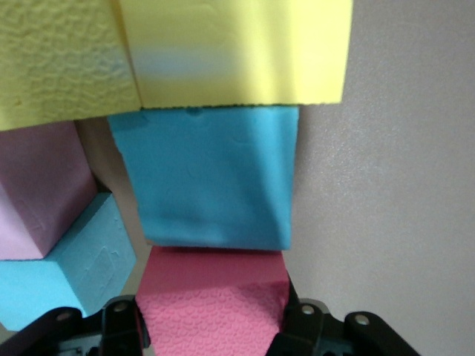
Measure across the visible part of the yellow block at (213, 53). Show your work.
Physical span ≈ 5.8 cm
Edge pixels: (131, 53), (346, 53)
Span in pixels = 346 - 131 = 215 px
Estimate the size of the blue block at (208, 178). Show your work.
Physical span ≈ 5.8 cm
Edge pixels: (130, 178), (292, 178)
Span in pixels = 292 - 130 = 162 px
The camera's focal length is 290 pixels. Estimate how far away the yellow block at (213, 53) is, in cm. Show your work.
Distance from the camera = focal length * physical span / span in pixels = 290 * 5.8 / 215 = 7.8 cm
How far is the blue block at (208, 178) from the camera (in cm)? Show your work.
Distance from the camera = focal length * physical span / span in pixels = 290 * 5.8 / 162 = 10.4 cm
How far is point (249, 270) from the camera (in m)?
0.118
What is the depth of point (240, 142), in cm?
9.3
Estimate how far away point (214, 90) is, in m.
0.083
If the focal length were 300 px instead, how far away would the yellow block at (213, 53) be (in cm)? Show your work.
Distance from the camera = focal length * physical span / span in pixels = 300 * 5.8 / 215 = 8.1 cm
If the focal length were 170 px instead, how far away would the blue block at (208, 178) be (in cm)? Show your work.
Distance from the camera = focal length * physical span / span in pixels = 170 * 5.8 / 162 = 6.1 cm
